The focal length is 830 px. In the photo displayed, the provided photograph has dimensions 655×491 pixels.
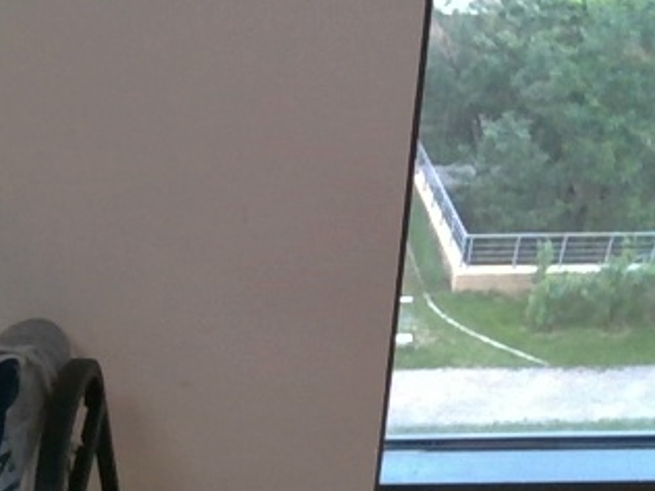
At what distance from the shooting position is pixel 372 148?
0.624 m

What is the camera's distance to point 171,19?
56.3 cm

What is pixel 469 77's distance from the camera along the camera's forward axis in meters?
0.982

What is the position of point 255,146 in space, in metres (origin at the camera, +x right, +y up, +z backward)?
(-0.053, 0.072, -0.611)

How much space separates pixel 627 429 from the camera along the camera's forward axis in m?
1.308

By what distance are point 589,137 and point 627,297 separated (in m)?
0.266

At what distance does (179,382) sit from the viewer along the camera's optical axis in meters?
0.698

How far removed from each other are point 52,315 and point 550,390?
2.750 ft

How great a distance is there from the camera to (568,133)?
1.038 m

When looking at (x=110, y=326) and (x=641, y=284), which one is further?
(x=641, y=284)

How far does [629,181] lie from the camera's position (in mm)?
1087

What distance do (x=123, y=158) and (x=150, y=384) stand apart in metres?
0.204

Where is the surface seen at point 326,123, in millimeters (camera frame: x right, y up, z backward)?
(-2, 87, -610)

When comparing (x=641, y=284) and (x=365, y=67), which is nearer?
(x=365, y=67)

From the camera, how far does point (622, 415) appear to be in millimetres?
1302

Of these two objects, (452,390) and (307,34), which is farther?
(452,390)

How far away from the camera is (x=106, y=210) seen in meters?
0.620

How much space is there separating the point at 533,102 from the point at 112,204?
57.5cm

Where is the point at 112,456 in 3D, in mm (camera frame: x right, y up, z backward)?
(-184, -181, -682)

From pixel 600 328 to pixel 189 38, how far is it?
842mm

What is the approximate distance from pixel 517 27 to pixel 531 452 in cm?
67.8
